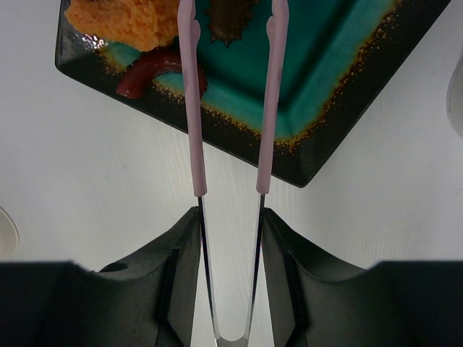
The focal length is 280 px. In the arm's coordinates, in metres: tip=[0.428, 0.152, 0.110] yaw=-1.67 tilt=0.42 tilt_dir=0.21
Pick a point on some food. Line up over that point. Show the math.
Food: pixel (143, 24)
Spot straight below the gripper: (245, 155)
Gap right in the picture: about -0.056 m
Gap up in the picture: about 0.089 m
Picture right, in the arm's axes = (cos(yaw), sin(yaw)) = (cos(-1.67), sin(-1.67)) = (-0.099, -0.995)
Picture up, in the arm's axes = (-sin(yaw), cos(yaw)) = (0.995, -0.099)
Move = gap right * picture right + gap up * picture up = -0.056 * (-0.099, -0.995) + 0.089 * (0.995, -0.099) = (0.094, 0.047) m
Goal = tip + move = (0.428, 0.152) + (0.094, 0.047) = (0.522, 0.199) m
Length of the move = sqrt(0.094^2 + 0.047^2) = 0.105 m
Lined up before moving (within 0.02 m)? 0.105 >= 0.02, so no
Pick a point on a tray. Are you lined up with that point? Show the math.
Tray: pixel (348, 46)
Spot straight below the gripper: (245, 155)
Gap right in the picture: about 0.065 m
Gap up in the picture: about 0.077 m
Picture right, in the arm's axes = (cos(yaw), sin(yaw)) = (cos(-1.67), sin(-1.67)) = (-0.099, -0.995)
Picture up, in the arm's axes = (-sin(yaw), cos(yaw)) = (0.995, -0.099)
Move = gap right * picture right + gap up * picture up = 0.065 * (-0.099, -0.995) + 0.077 * (0.995, -0.099) = (0.070, -0.072) m
Goal = tip + move = (0.428, 0.152) + (0.070, -0.072) = (0.498, 0.080) m
Length of the move = sqrt(0.070^2 + (-0.072)^2) = 0.100 m
Lined up (within 0.02 m)? 0.100 >= 0.02, so no
